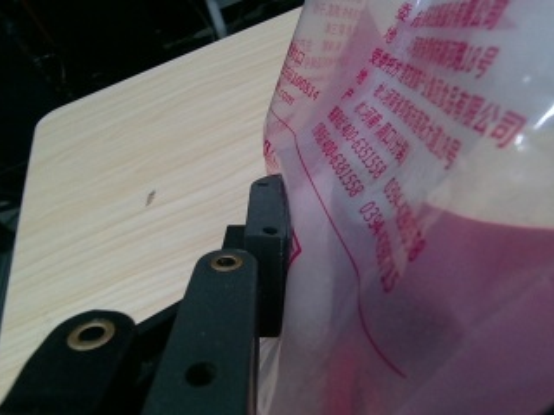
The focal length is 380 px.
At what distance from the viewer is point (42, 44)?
156.7 centimetres

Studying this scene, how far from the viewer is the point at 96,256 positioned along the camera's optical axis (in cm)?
26.1

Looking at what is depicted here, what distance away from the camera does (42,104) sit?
4.029 ft

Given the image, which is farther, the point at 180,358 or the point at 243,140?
the point at 243,140

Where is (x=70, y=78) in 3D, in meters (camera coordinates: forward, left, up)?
(1.648, 0.902, 0.564)

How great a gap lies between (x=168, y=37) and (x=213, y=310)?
2.033m

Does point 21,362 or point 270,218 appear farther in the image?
point 21,362

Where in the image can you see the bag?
(456, 215)

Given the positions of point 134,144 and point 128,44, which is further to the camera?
point 128,44

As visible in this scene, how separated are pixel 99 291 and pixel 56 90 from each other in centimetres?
130.4

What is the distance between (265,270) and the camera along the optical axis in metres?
0.086

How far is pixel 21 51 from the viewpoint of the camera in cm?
114.3

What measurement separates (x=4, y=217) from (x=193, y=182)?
1385 millimetres

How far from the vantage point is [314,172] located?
0.346 feet

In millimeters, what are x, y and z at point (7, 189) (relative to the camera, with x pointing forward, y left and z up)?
(1227, 873, 59)

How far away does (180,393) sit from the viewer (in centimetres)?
4.8

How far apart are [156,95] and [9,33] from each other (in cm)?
105.0

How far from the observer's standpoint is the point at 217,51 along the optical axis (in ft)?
1.391
